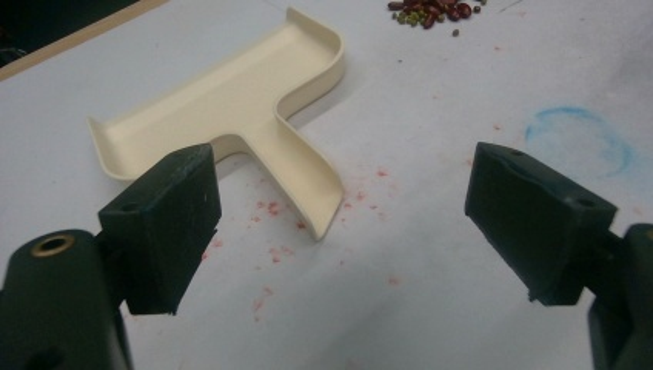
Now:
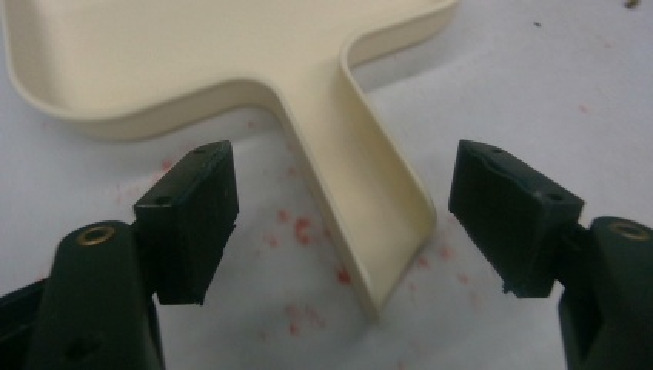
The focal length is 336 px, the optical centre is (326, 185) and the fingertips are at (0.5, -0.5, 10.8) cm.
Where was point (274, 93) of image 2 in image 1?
[241, 138]
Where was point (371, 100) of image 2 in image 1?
[302, 131]
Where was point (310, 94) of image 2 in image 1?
[267, 138]
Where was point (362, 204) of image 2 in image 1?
[307, 185]
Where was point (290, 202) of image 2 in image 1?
[264, 195]
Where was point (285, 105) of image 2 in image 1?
[249, 144]
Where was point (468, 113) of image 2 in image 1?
[364, 120]
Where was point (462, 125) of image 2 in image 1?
[362, 127]
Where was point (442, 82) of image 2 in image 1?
[345, 108]
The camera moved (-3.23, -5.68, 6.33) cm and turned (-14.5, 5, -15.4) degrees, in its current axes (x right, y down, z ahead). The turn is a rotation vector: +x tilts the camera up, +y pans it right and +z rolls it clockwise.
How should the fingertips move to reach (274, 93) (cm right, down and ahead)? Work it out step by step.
In image 1: (241, 138)
Lens distortion: small
With the camera's turn undone = (241, 138) rotated by (14.5, -5, 15.4) degrees = (230, 16)
Shift in y = 16 - 93 = -77 px
Pixels from centre = 16 - 185 = -169 px
Depth = (focal length × move down - pixels from centre × move ahead) / shift = (336 × (-5.68) - (-169) × 6.33) / (-77) = (-1908.48 - (-1069.77)) / (-77) = -838.71 / (-77) = 10.9 cm
Right of the camera = (x - centre x) × depth / focal length = (274 - 326) × 10.9 / 336 = -1.7 cm
Down from the camera = (y - centre y) × depth / focal length = (93 - 185) × 10.9 / 336 = -3.0 cm
Offset = (right, down, depth) - fingertips = (-1.7, -3.0, 10.9) - (0.5, -0.5, 10.8) = (-2.2, -2.5, 0.1) cm
Would closing now pinch that exact spot? no
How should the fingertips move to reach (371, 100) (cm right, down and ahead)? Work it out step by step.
In image 1: (302, 131)
Lens distortion: small
With the camera's turn undone = (302, 131) rotated by (14.5, -5, 15.4) degrees = (298, 29)
Shift in x = 298 - 371 = -73 px
Pixels from centre = 298 - 326 = -28 px
Depth = (focal length × move right - pixels from centre × move ahead) / shift = (336 × (-3.23) - (-28) × 6.33) / (-73) = (-1085.28 - (-177.24)) / (-73) = -908.04 / (-73) = 12.4 cm
Right of the camera = (x - centre x) × depth / focal length = (371 - 326) × 12.4 / 336 = 1.7 cm
Down from the camera = (y - centre y) × depth / focal length = (100 - 185) × 12.4 / 336 = -3.1 cm
Offset = (right, down, depth) - fingertips = (1.7, -3.1, 12.4) - (0.5, -0.5, 10.8) = (1.2, -2.6, 1.6) cm
Would closing now pinch that exact spot? no
